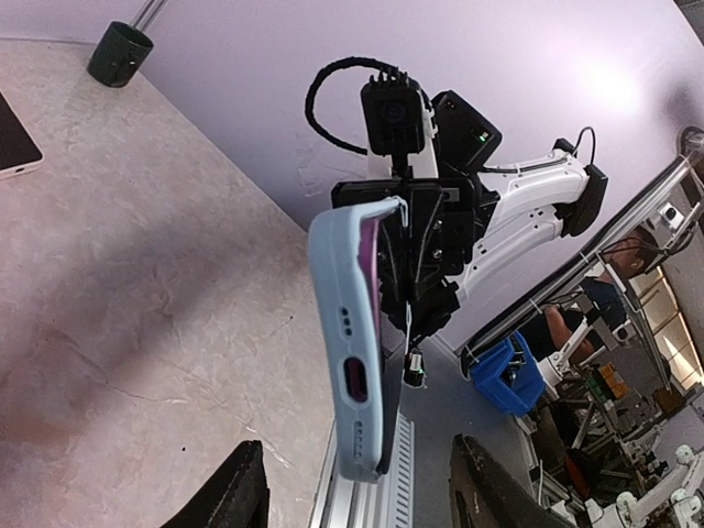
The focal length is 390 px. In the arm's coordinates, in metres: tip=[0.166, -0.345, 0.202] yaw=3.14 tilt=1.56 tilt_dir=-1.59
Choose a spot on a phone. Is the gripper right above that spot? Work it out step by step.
Phone: at (343, 233)
Where the gripper would land: (358, 457)
Error right in the image ≈ -0.041 m
Error up in the image ≈ 0.015 m
Image right, in the arm's axes = (cos(yaw), sin(yaw)) = (cos(3.14), sin(3.14)) = (-1.000, 0.002)
Image up, in the arm's axes = (-sin(yaw), cos(yaw)) = (-0.002, -1.000)
Move = error right × image right + error up × image up = -0.041 × (-1.000, 0.002) + 0.015 × (-0.002, -1.000) = (0.041, -0.015) m
Target = tip + move = (0.166, -0.345) + (0.041, -0.015) = (0.207, -0.360) m
Length of the move = √(0.041² + (-0.015)²) = 0.044 m
Lined up (within 0.02 m)? 0.044 ≥ 0.02, so no
